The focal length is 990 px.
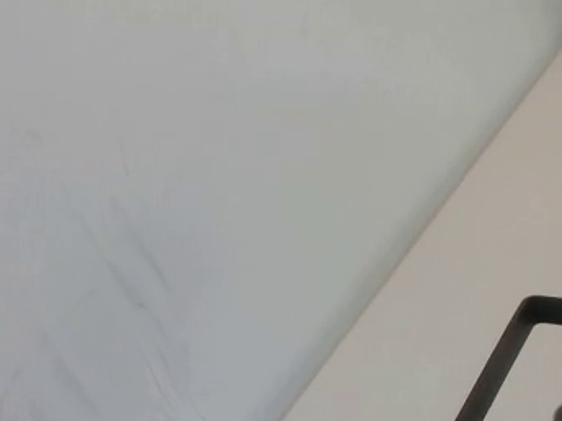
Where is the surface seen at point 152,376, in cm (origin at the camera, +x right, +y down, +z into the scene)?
(-6.0, 7.8, 46.1)

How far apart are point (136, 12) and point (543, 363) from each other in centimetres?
25.5

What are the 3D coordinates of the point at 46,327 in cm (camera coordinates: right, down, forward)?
(-9.8, 4.9, 41.0)

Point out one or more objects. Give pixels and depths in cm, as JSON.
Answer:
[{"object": "bare pale wall", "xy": [87, 194], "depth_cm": 41.9}]

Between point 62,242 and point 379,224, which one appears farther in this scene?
point 379,224

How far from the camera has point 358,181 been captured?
0.568 metres

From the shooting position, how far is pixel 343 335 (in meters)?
0.573

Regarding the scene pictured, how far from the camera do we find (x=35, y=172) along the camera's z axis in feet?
1.312

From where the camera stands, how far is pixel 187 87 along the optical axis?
0.458 meters

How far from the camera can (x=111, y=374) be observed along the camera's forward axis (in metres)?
0.441

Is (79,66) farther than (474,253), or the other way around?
(474,253)

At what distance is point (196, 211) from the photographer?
18.45 inches

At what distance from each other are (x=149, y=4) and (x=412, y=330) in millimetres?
229

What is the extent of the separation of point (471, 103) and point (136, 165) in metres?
0.289

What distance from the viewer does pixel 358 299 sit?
57.9 centimetres

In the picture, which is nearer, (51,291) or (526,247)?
(51,291)

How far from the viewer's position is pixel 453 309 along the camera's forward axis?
544 millimetres

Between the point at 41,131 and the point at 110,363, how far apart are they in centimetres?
10.9
